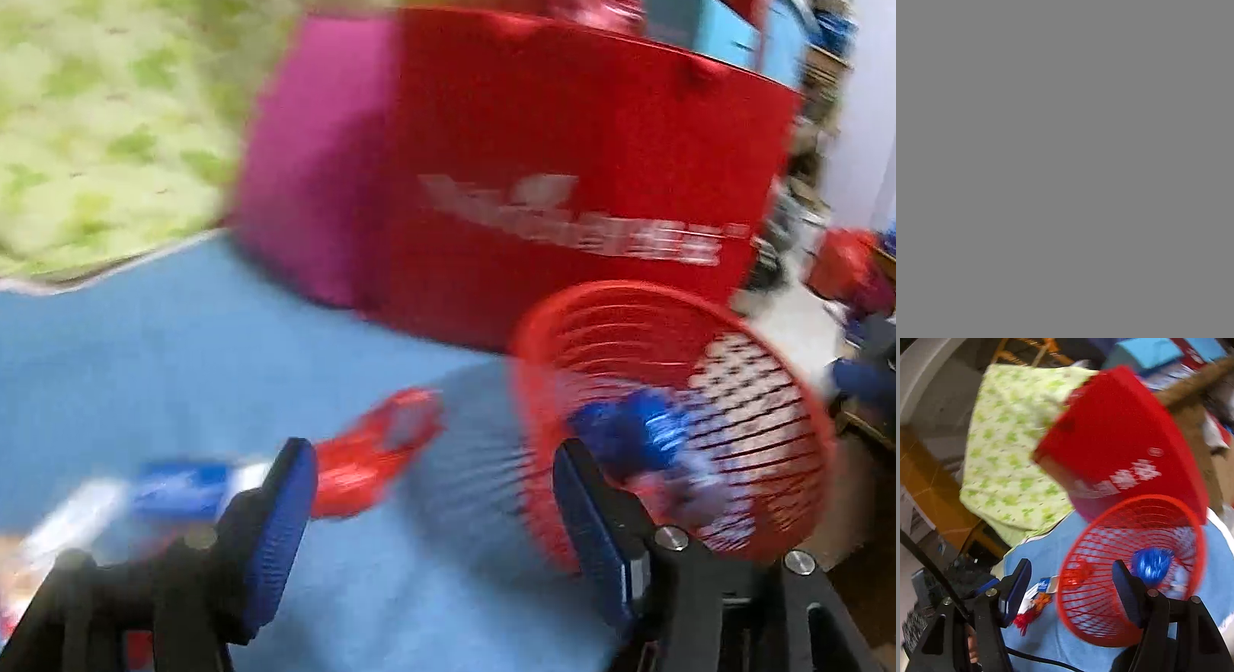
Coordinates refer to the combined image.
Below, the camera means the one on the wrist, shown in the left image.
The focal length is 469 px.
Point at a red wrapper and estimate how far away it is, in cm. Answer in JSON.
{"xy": [380, 452], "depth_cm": 33.7}
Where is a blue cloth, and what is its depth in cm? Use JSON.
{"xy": [128, 353], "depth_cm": 45.4}
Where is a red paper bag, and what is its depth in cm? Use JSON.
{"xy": [585, 185], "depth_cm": 31.4}
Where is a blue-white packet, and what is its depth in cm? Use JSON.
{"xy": [189, 487], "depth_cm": 28.6}
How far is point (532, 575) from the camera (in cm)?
29.0
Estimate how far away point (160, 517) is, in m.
0.271
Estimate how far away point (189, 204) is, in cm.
77.5
